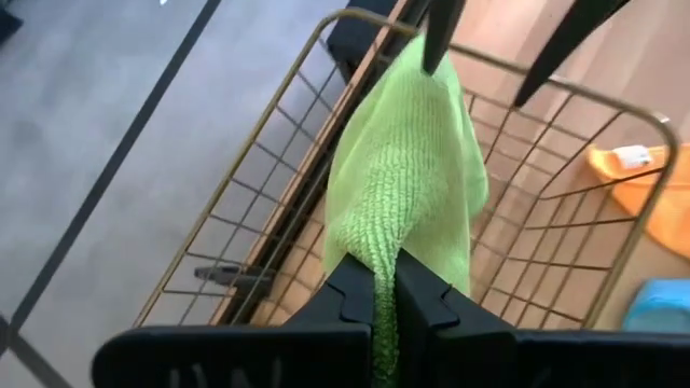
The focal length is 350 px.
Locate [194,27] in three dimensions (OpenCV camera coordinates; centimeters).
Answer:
(-68.1, -75.4, 153.6)

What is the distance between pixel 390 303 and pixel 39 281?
1832 mm

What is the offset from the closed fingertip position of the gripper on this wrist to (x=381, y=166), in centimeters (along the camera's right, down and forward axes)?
(0.0, -2.9, 0.3)

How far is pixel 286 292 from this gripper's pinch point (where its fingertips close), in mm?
238

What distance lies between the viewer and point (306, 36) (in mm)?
1387

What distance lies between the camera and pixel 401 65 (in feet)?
0.503

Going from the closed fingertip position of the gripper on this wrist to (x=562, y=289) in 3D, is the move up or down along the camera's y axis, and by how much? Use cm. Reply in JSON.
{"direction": "down", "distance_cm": 5.4}

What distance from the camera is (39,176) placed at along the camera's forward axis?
1527mm

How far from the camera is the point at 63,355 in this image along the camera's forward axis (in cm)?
127.7

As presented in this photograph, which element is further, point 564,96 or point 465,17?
point 465,17

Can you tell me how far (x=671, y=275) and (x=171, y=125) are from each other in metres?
1.563

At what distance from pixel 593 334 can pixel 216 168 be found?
55.25 inches

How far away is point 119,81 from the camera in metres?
1.569

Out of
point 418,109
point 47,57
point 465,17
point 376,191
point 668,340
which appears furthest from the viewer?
point 47,57

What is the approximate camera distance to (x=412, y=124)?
4.97 inches

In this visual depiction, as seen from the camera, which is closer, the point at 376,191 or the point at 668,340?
the point at 668,340

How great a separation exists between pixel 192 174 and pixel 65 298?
2.260ft

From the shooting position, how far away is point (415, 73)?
145mm

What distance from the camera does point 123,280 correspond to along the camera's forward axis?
4.266 ft

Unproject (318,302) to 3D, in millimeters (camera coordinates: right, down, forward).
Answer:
(-6, 20, 66)

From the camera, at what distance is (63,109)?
160.5cm

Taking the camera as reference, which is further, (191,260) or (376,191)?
(191,260)

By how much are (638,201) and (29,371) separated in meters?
1.857

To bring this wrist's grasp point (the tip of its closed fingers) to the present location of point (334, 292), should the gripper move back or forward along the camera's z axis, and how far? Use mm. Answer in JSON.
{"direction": "back", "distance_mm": 40}

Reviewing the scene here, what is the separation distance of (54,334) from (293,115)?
1228 millimetres

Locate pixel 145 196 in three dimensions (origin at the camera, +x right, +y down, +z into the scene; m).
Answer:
(-0.805, -0.002, 1.374)

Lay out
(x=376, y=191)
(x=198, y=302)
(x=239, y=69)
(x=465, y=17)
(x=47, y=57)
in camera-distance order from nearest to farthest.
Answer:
(x=376, y=191) < (x=465, y=17) < (x=198, y=302) < (x=239, y=69) < (x=47, y=57)
